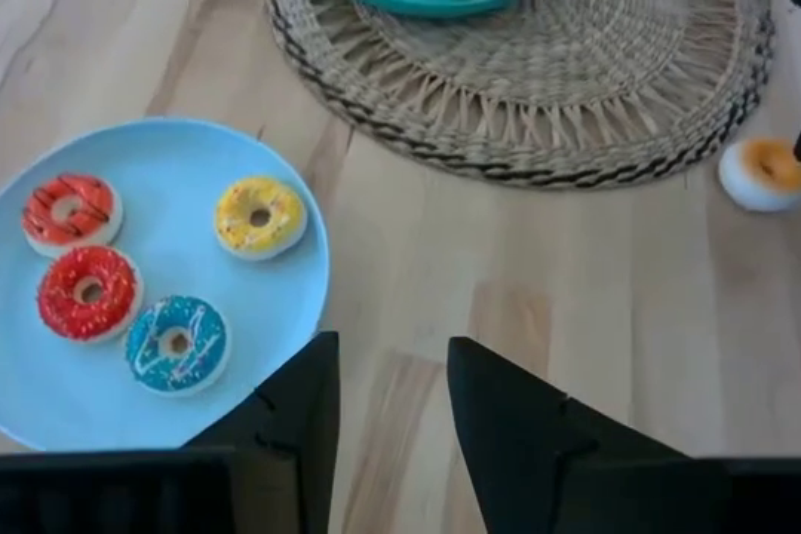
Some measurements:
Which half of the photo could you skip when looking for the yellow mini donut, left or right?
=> right
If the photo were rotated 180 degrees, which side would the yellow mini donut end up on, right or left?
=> right
